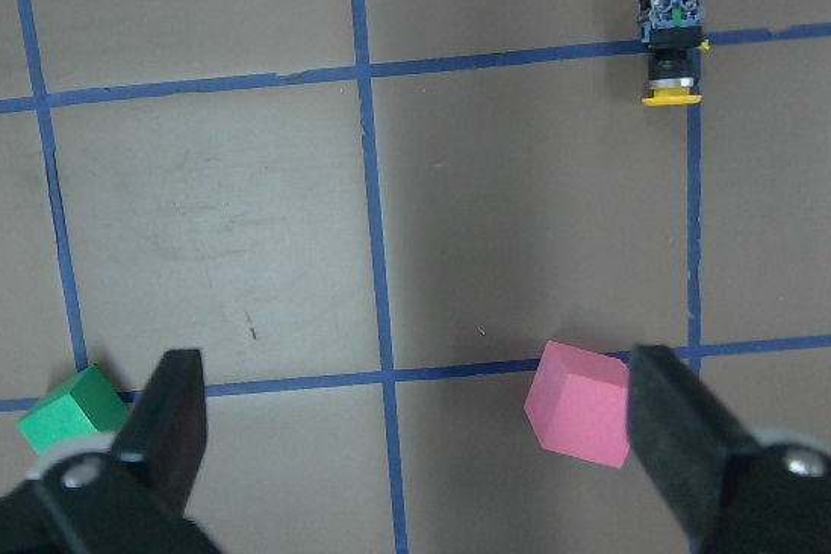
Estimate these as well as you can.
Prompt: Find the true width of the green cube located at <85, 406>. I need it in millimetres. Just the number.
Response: 43

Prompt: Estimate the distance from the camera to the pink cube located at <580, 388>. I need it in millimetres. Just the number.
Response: 488

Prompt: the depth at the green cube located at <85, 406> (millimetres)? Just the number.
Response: 518

